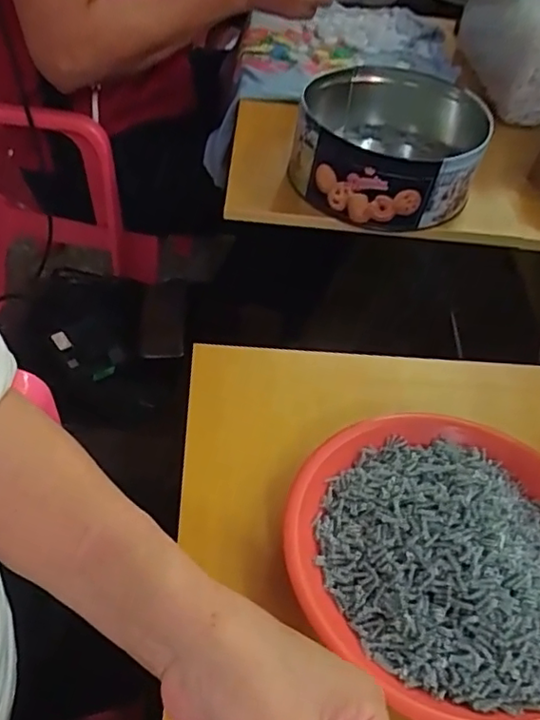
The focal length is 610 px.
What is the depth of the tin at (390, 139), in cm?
62.1
